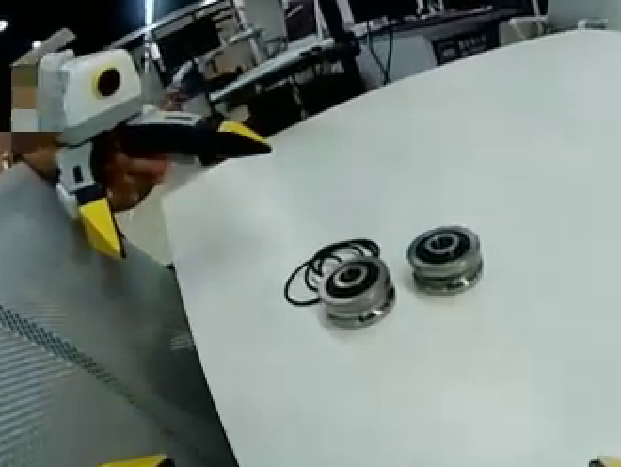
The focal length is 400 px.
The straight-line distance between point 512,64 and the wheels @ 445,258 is 60.7 centimeters.
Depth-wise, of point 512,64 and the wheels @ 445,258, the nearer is the wheels @ 445,258.
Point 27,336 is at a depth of 17.1 centimeters.
